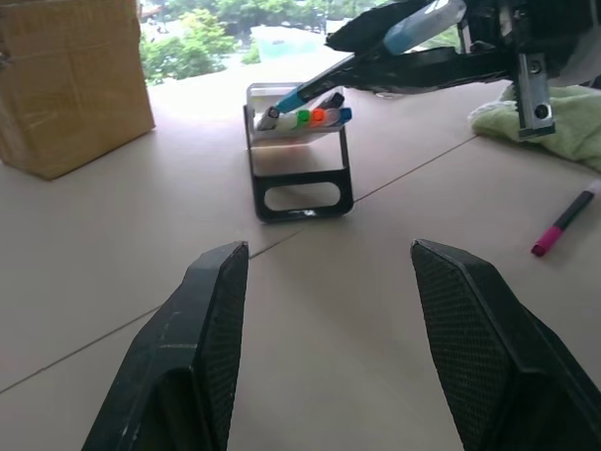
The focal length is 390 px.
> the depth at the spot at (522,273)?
Looks like 10.2 in.
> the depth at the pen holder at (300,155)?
Looks like 15.3 in.
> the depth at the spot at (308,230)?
Looks like 11.5 in.
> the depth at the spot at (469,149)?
Looks like 16.3 in.
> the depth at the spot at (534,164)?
Looks like 15.4 in.
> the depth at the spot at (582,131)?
Looks like 15.4 in.
